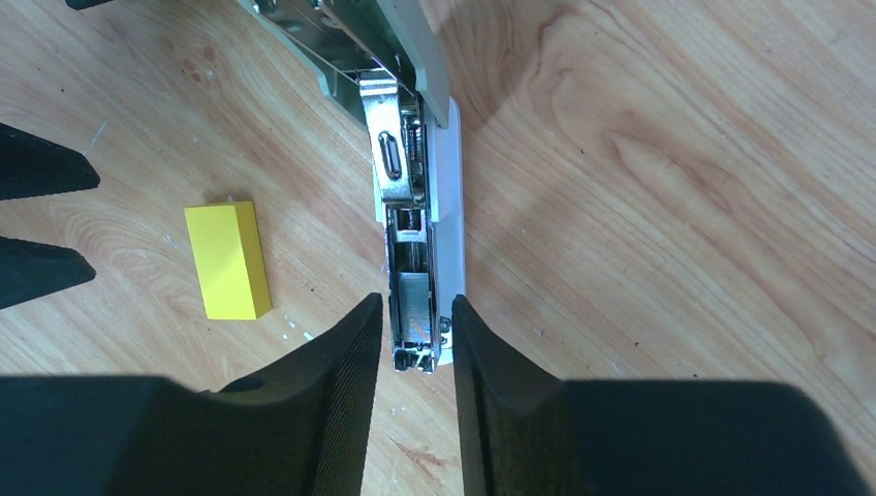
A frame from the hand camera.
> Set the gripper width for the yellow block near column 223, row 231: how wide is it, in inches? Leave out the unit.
1.1
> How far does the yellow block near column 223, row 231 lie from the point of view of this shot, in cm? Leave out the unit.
18.1
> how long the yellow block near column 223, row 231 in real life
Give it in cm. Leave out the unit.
5.0
